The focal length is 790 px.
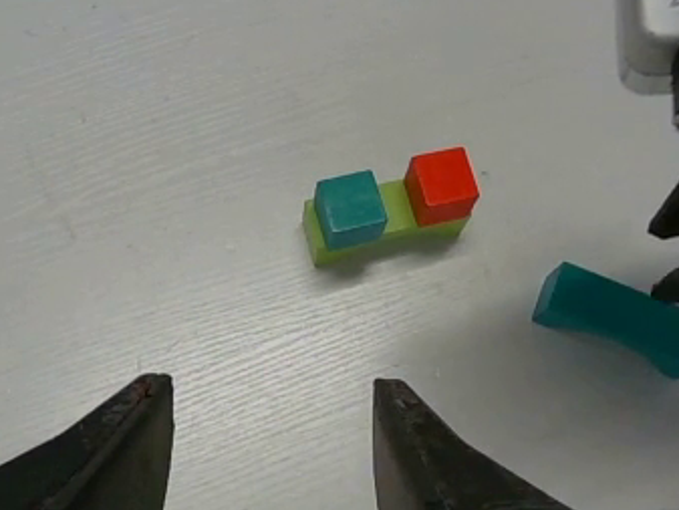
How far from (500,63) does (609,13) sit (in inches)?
2.85

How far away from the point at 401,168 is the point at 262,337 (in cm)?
11.3

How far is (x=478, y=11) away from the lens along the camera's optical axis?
1.458 feet

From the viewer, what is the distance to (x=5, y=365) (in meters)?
0.353

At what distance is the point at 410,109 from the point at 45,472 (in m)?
0.349

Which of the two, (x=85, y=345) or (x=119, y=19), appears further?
(x=119, y=19)

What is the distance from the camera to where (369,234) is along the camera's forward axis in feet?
1.169

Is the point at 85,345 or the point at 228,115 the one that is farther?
the point at 228,115

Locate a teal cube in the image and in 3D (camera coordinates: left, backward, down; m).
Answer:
[351,206], at (-0.005, -0.344, -0.020)

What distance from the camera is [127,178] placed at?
1.282 feet

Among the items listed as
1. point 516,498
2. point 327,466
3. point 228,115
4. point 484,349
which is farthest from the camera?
point 228,115

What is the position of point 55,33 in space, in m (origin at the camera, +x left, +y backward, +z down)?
(0.149, -0.415, -0.116)

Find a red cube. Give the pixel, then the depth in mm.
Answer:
(442,184), 352 mm

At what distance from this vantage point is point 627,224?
0.408 m

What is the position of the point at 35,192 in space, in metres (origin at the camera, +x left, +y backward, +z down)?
(0.150, -0.383, -0.031)

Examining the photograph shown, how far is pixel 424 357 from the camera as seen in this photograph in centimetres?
37.4

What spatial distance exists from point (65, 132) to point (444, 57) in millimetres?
201

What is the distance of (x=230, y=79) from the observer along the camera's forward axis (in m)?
0.415

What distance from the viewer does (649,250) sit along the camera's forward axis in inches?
15.92
